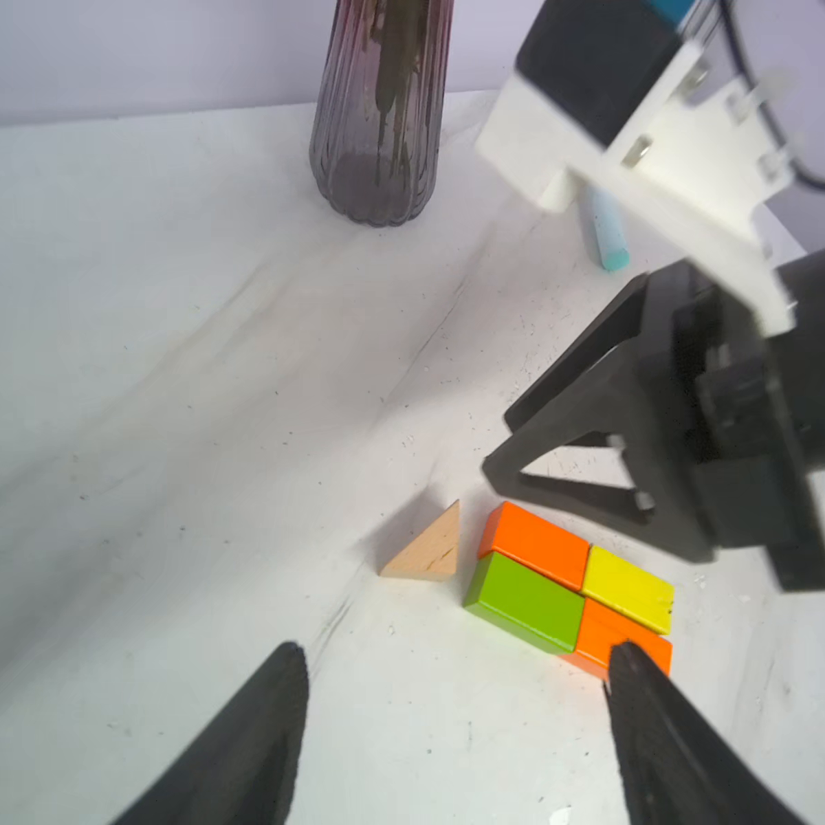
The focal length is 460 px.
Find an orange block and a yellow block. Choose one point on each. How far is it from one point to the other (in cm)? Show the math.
Orange block: pixel (523, 537), depth ≈ 27.8 cm
Yellow block: pixel (633, 591), depth ≈ 28.4 cm
Difference across the image ≈ 7.6 cm
Depth difference = 28.4 − 27.8 = 0.6 cm
Distance = √(difference across the image² + depth difference²) = √(7.6² + 0.6²) = 7.6 cm
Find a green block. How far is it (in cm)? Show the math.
Pixel: (523, 603)
Opposite edges: (473, 576), (578, 631)
Apparent size = √((578 − 473)² + (631 − 576)²) = 119 px
Real size ≈ 6.6 cm
Depth = focal length × real size ÷ apparent size = 460 × 6.6 ÷ 119 = 25.5 cm
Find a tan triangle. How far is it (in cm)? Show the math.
Pixel: (427, 559)
Opposite edges: (418, 536), (453, 574)
Apparent size = √((453 − 418)² + (574 − 536)²) = 52 px
Real size ≈ 2.8 cm
Depth = focal length × real size ÷ apparent size = 460 × 2.8 ÷ 52 = 24.8 cm
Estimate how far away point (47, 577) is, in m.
0.228
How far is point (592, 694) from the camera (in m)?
0.280
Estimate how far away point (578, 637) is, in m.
0.262
